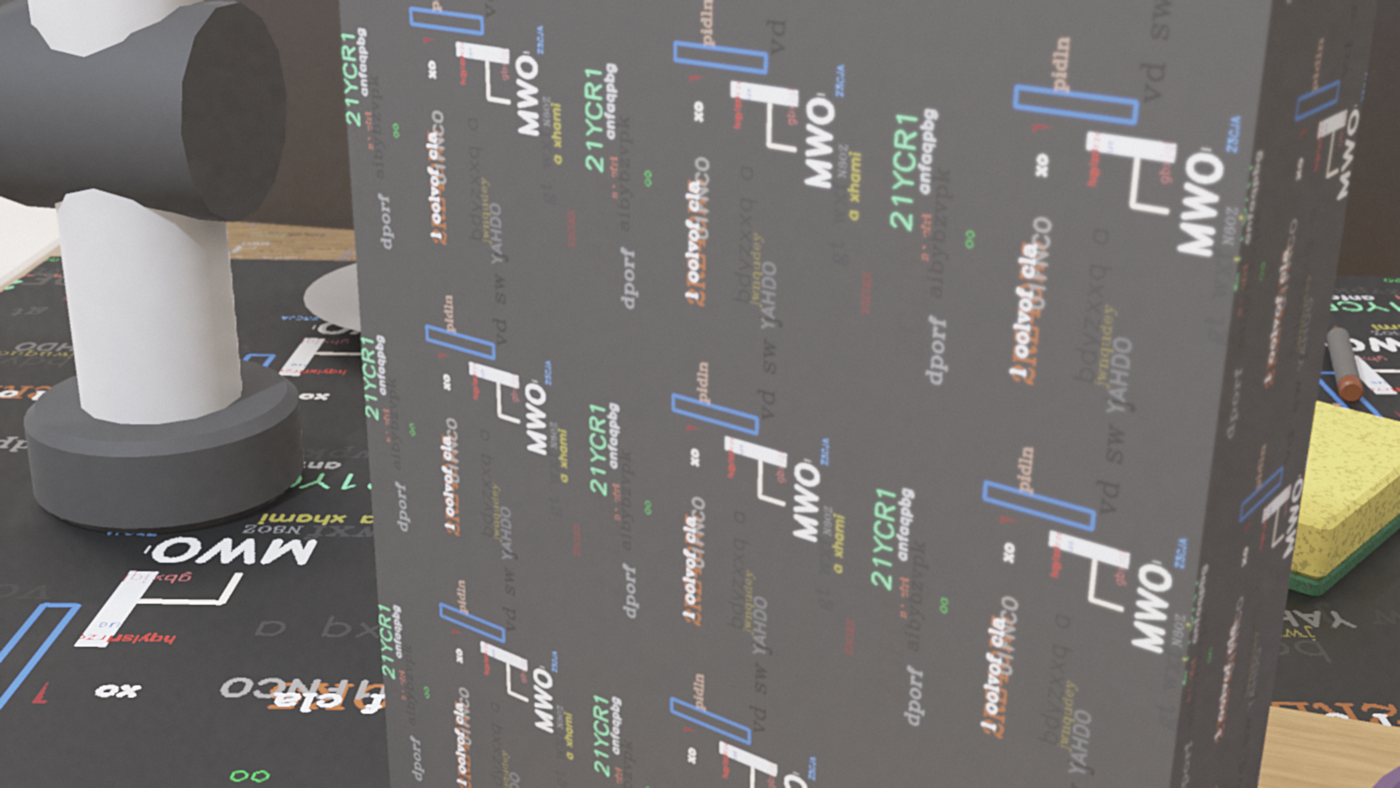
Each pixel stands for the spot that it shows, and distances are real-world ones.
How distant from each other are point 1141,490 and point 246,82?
403 millimetres

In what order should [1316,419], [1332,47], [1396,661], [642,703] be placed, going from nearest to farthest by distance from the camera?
[1332,47], [642,703], [1396,661], [1316,419]

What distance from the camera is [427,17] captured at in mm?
325

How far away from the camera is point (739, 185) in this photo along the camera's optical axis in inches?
11.43

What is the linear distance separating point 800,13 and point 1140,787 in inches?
5.51

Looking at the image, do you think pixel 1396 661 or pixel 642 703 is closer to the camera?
pixel 642 703

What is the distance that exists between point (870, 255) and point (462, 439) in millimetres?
114

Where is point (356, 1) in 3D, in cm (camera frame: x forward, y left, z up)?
(33.6, 7.0, 7.9)

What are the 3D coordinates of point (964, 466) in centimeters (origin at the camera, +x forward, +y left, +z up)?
(27.8, -4.4, -1.2)

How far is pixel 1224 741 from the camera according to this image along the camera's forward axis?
0.29m

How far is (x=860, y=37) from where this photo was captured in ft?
0.88

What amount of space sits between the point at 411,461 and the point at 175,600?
0.684 feet

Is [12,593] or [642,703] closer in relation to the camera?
[642,703]

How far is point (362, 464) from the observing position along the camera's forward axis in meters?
0.64

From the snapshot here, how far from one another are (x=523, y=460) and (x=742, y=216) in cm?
8.2

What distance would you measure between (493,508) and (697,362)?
2.77 inches

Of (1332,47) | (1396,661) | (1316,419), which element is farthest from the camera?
(1316,419)

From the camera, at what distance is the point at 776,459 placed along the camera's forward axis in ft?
0.99

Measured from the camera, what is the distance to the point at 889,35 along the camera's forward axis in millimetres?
264

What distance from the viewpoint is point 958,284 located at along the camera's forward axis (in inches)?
10.60

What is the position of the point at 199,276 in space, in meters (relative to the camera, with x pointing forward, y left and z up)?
(0.580, 0.175, 0.041)

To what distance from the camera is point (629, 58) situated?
0.975ft

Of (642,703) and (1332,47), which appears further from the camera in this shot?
(642,703)
